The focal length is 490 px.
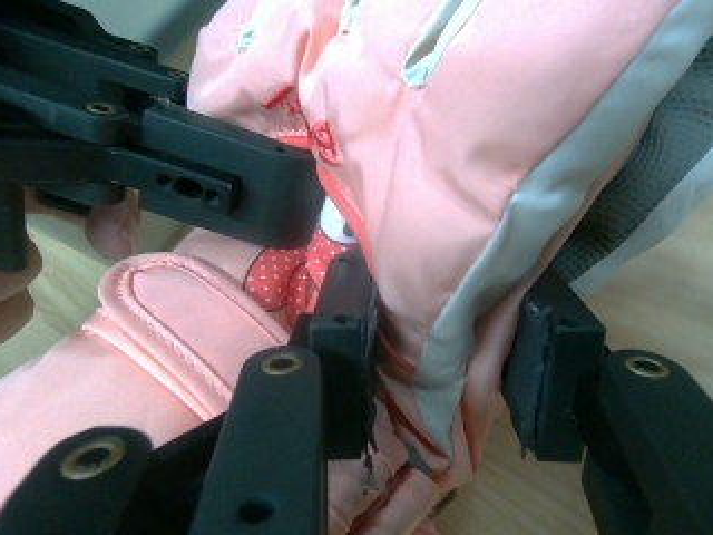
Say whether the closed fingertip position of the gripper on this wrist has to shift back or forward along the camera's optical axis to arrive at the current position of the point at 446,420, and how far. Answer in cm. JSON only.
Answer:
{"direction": "back", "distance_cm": 2.3}

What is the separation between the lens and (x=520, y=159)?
2.52 inches

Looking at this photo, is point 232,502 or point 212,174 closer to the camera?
point 232,502

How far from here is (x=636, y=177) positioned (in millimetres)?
90

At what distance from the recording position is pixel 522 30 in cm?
6.1

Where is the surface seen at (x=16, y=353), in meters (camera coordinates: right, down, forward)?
(-0.203, 0.051, 0.300)

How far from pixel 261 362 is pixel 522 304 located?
44 millimetres

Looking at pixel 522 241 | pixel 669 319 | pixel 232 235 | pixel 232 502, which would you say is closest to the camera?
pixel 232 502

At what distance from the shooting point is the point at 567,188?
66mm

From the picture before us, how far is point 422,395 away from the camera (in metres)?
0.089

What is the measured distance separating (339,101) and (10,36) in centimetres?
9.9

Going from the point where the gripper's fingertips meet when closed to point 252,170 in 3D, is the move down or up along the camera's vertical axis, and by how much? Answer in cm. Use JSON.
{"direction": "up", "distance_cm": 2.5}

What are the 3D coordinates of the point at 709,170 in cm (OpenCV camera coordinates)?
(6.5, -1.8, 8.5)

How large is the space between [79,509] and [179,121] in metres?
0.071

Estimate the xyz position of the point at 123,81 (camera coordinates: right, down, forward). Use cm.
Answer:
(-6.2, -5.0, 13.4)

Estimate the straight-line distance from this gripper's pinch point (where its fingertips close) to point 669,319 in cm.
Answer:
10.4

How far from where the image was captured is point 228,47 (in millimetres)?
100

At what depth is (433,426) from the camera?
3.54 inches

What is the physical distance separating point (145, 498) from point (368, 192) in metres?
0.053

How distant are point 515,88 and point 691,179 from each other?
50mm

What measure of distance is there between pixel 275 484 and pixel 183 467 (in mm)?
21

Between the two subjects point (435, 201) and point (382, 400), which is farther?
point (382, 400)

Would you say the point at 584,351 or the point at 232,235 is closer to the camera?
the point at 584,351

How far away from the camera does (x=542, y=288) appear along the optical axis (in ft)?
0.274

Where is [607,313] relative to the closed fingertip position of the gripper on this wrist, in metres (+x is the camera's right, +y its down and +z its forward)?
(0.075, 0.008, 0.058)

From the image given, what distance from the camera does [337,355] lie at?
0.246ft

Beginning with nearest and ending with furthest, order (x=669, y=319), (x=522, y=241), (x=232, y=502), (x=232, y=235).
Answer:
1. (x=232, y=502)
2. (x=522, y=241)
3. (x=232, y=235)
4. (x=669, y=319)
